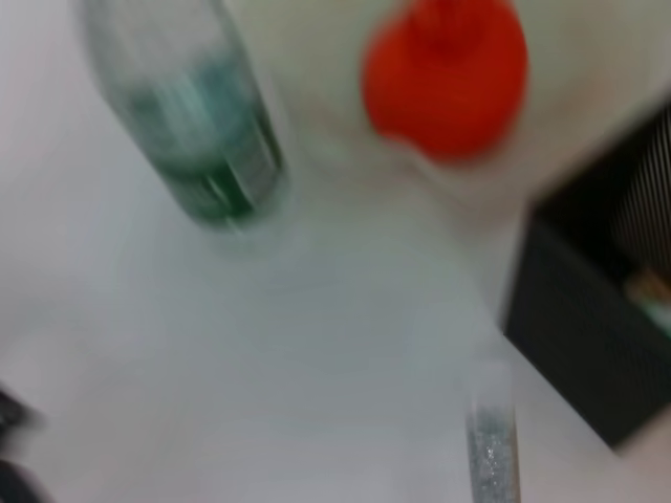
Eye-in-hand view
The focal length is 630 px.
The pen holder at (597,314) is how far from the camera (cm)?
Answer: about 21.5 cm
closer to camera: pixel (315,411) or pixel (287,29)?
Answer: pixel (315,411)
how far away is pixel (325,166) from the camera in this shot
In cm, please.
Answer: about 36.6 cm
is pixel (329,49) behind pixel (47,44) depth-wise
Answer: no
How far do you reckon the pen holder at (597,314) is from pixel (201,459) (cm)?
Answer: about 19.3 cm
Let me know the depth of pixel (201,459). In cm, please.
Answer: about 30.4 cm
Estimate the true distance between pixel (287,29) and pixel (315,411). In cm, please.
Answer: about 21.2 cm
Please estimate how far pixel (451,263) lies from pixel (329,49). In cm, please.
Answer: about 14.1 cm
